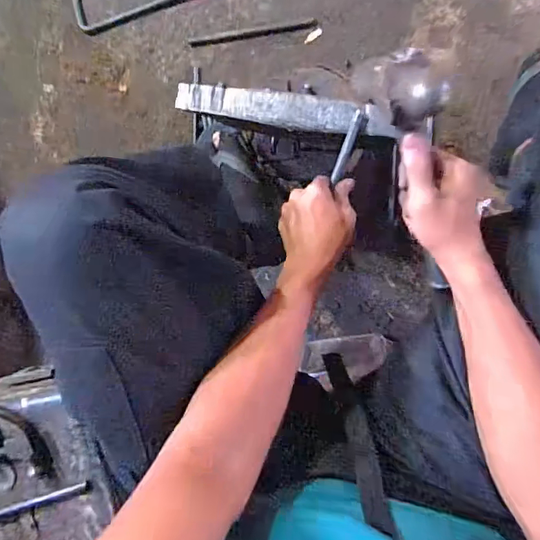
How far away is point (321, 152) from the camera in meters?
0.72

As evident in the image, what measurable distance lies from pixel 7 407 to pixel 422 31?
3.232ft

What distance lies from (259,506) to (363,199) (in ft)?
2.22

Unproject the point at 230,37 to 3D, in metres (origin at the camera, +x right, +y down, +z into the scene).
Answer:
(-0.085, -0.512, 0.920)

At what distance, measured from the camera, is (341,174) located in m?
0.54

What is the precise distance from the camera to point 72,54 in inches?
38.95

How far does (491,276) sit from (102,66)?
0.96 m

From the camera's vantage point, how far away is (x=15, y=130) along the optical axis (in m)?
1.02

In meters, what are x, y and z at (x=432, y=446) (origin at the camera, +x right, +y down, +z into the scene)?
(0.157, 0.169, 0.430)

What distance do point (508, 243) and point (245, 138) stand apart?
1.825 feet

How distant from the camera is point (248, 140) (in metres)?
0.72

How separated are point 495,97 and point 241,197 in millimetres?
556

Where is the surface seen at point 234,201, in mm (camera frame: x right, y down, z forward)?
(-61, -119, 742)

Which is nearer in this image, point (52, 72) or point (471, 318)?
point (471, 318)

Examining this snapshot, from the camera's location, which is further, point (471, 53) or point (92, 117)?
point (92, 117)

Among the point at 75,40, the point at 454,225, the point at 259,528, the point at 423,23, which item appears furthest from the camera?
the point at 75,40

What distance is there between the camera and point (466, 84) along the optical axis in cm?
85.6

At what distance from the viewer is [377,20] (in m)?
0.87

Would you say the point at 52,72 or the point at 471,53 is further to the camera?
the point at 52,72

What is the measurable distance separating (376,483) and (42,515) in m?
0.51

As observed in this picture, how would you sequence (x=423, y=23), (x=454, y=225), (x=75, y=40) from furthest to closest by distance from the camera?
(x=75, y=40), (x=423, y=23), (x=454, y=225)

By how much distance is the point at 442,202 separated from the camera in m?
0.38

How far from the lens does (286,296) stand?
440mm
